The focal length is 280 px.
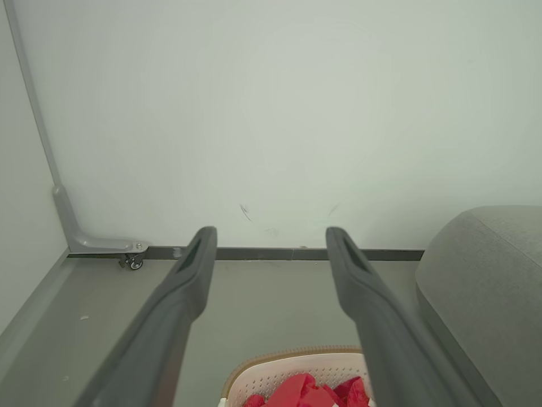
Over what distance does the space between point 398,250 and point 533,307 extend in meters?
0.52

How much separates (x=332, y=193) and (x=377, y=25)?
0.42 meters

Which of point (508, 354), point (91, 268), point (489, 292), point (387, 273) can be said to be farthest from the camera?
point (387, 273)

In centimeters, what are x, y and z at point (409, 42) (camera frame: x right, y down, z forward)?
(31.7, -37.1, 62.5)

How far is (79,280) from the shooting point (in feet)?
2.40

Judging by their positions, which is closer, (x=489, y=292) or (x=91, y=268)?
(x=489, y=292)

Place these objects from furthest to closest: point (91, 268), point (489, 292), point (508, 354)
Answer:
point (91, 268)
point (489, 292)
point (508, 354)

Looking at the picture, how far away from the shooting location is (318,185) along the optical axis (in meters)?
0.78

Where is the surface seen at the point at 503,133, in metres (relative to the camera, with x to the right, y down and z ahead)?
(0.654, -0.197, 0.740)

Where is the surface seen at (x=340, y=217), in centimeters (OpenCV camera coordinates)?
(21.3, 4.5, 83.9)

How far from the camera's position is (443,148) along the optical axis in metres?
0.75

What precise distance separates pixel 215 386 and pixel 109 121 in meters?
0.64

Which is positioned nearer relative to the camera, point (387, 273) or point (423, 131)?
point (423, 131)

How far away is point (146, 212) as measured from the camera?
781mm

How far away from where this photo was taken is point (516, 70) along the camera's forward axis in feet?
2.16

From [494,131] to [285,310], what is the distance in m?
0.76

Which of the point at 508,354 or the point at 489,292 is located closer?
the point at 508,354

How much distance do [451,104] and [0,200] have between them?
1040 millimetres

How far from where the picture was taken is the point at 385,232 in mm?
882

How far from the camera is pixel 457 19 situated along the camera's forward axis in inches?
23.80

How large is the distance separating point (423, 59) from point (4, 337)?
1.09 meters

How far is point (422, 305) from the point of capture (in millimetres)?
681

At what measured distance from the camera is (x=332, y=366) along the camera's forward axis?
472 millimetres
